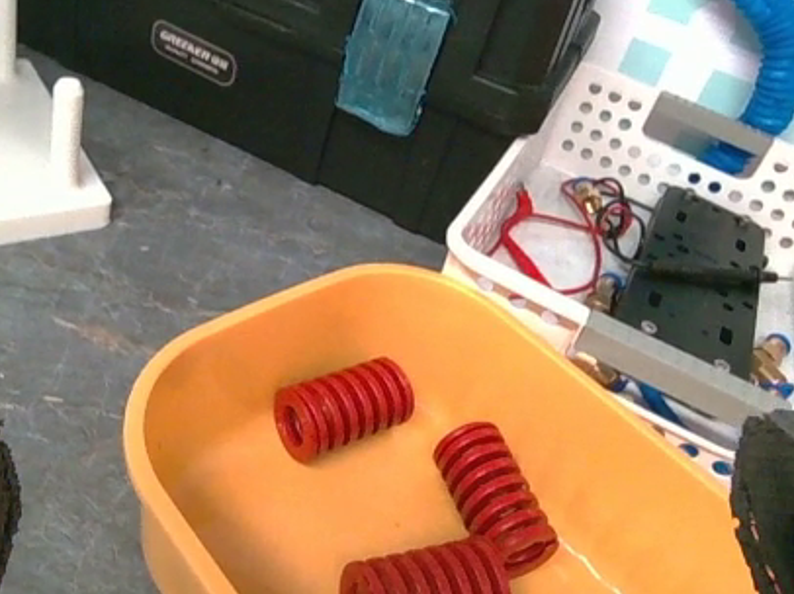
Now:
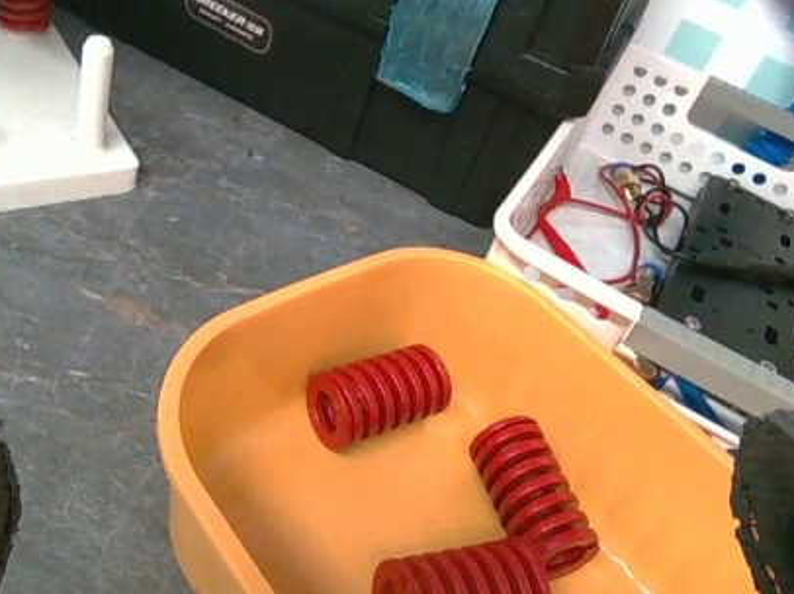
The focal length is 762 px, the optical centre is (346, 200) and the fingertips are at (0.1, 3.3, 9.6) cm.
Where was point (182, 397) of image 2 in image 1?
[147, 413]
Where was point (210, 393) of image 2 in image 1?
[176, 410]
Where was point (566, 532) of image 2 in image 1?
[525, 529]
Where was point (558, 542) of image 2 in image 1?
[517, 538]
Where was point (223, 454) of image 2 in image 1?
[191, 468]
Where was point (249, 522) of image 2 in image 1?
[217, 533]
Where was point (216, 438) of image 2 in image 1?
[183, 453]
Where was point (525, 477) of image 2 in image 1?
[485, 478]
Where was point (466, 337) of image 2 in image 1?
[427, 348]
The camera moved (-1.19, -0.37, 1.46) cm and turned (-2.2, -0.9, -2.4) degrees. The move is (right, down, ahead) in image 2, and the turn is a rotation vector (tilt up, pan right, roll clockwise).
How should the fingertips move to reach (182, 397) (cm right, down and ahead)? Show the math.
Match in image 1: (147, 413)
Lens distortion: small
With the camera's turn undone = (147, 413) rotated by (2.2, 0.9, 2.4) degrees = (154, 373)
Disparity in x = 154 - 182 = -28 px
Pixels from centre = 154 - 346 = -192 px
Depth = (focal length * move right - pixels from centre * move ahead) / disparity = (762 * (-1.19) - (-192) * 1.46) / (-28) = (-906.78 - (-280.32)) / (-28) = -626.46 / (-28) = 22.4 cm
Right of the camera = (x - centre x) * depth / focal length = (182 - 346) * 22.4 / 762 = -4.8 cm
Down from the camera = (y - centre y) * depth / focal length = (397 - 200) * 22.4 / 762 = 5.8 cm
Offset = (right, down, depth) - fingertips = (-4.8, 5.8, 22.4) - (0.1, 3.3, 9.6) = (-4.9, 2.5, 12.8) cm
Would the fingertips close on that exact spot? no
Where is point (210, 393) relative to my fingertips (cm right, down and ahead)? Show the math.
Match in image 1: (176, 410)
Lens distortion: small
With the camera's turn undone = (176, 410) rotated by (2.2, 0.9, 2.4) degrees = (182, 371)
Disparity in x = 182 - 210 = -28 px
Pixels from centre = 182 - 346 = -164 px
Depth = (focal length * move right - pixels from centre * move ahead) / disparity = (762 * (-1.19) - (-164) * 1.46) / (-28) = (-906.78 - (-239.44)) / (-28) = -667.34 / (-28) = 23.8 cm
Right of the camera = (x - centre x) * depth / focal length = (210 - 346) * 23.8 / 762 = -4.2 cm
Down from the camera = (y - centre y) * depth / focal length = (393 - 200) * 23.8 / 762 = 6.0 cm
Offset = (right, down, depth) - fingertips = (-4.2, 6.0, 23.8) - (0.1, 3.3, 9.6) = (-4.3, 2.7, 14.2) cm
Would the fingertips close on that exact spot? no
